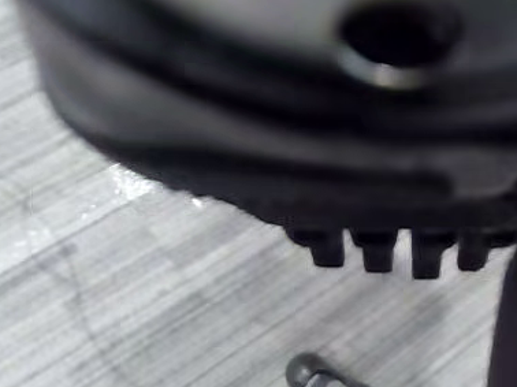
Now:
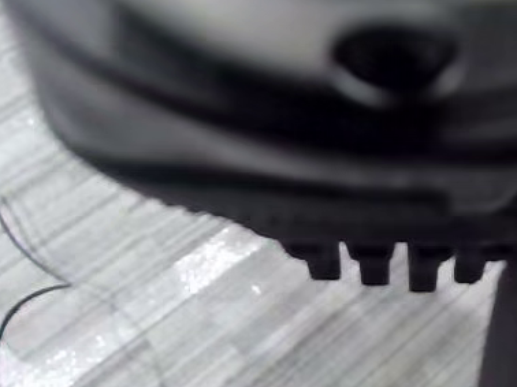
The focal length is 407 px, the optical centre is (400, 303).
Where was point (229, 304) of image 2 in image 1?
[167, 215]
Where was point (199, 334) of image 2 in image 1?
[132, 242]
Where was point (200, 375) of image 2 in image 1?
[132, 284]
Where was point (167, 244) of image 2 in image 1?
hidden
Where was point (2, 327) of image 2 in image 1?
out of view
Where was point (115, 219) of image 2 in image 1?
[47, 110]
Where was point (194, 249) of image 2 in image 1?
hidden
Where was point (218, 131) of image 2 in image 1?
moved
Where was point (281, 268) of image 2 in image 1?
hidden
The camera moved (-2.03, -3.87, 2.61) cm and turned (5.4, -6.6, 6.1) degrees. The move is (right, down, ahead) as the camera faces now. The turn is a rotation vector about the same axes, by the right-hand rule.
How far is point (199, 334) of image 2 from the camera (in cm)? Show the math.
In image 1: (132, 242)
Lens distortion: small
Corrected for the turn = (132, 242) rotated by (-5.4, 6.6, -6.1) degrees = (194, 308)
Shift in y = 308 − 334 = -26 px
Pixels from centre = 308 − 303 = 5 px
Depth = (focal length × move down − pixels from centre × move ahead) ÷ shift = (407 × (-3.87) − 5 × 2.61) ÷ (-26) = (-1575.09 − 13.05) ÷ (-26) = -1588.14 ÷ (-26) = 61.1 cm
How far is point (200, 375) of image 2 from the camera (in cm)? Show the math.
In image 1: (132, 284)
Lens distortion: small
Corrected for the turn = (132, 284) rotated by (-5.4, 6.6, -6.1) degrees = (195, 347)
Shift in y = 347 − 375 = -28 px
Pixels from centre = 347 − 303 = 44 px
Depth = (focal length × move down − pixels from centre × move ahead) ÷ shift = (407 × (-3.87) − 44 × 2.61) ÷ (-28) = (-1575.09 − 114.84) ÷ (-28) = -1689.93 ÷ (-28) = 60.4 cm
